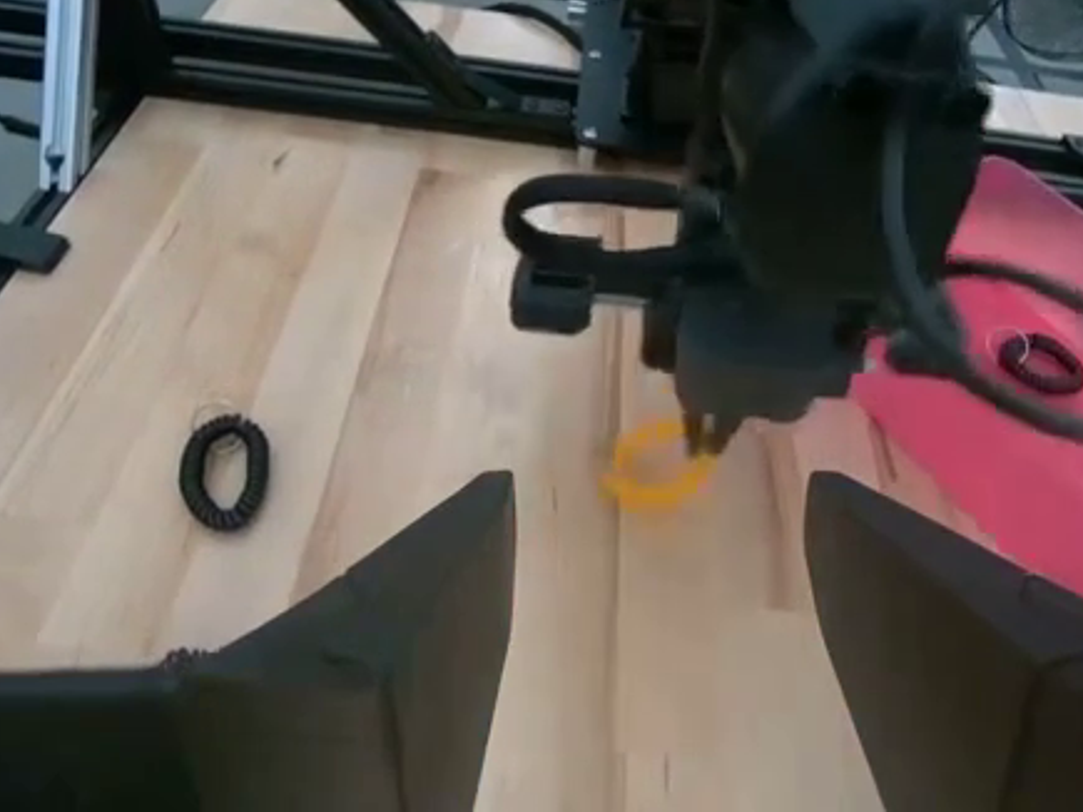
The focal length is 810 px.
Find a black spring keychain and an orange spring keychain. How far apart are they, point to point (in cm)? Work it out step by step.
Black spring keychain: at (217, 516), depth: about 35.0 cm
Orange spring keychain: at (643, 496), depth: about 39.2 cm
Offset in the image plane: about 18.8 cm
Depth offset = 39.2 - 35.0 = 4.2 cm
Distance = sqrt(offset in the image plane^2 + depth offset^2) = sqrt(18.8^2 + 4.2^2) = 19.3 cm
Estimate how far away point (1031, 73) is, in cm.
261.6
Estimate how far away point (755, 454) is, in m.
0.418
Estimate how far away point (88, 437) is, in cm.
37.6
